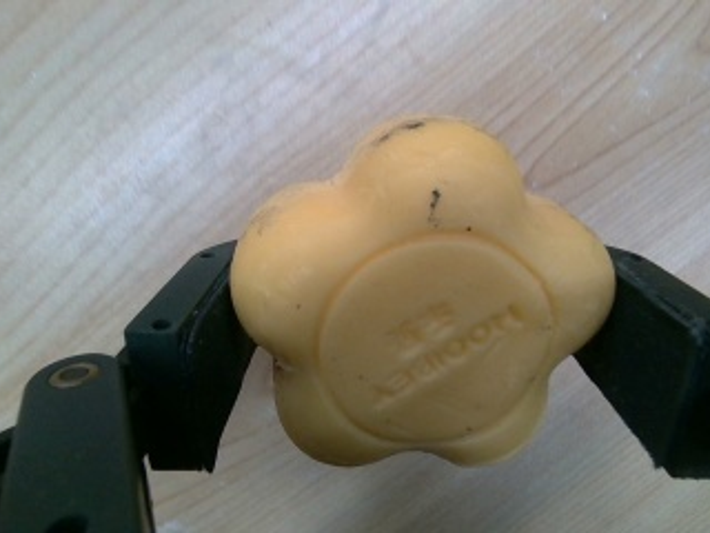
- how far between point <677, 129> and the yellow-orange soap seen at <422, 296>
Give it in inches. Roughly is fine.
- It comes to 4 inches.
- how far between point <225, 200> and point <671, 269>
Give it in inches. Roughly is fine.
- It comes to 5 inches.
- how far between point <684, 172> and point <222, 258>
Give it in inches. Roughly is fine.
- It comes to 5 inches.
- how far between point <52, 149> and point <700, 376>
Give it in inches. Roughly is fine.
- It comes to 6 inches.
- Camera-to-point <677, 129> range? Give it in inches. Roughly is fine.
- About 5 inches.
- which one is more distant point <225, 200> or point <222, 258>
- The more distant is point <225, 200>.
